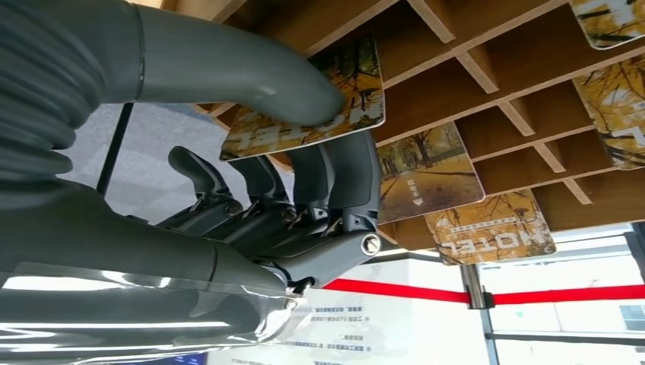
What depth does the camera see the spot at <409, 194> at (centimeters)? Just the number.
18.7

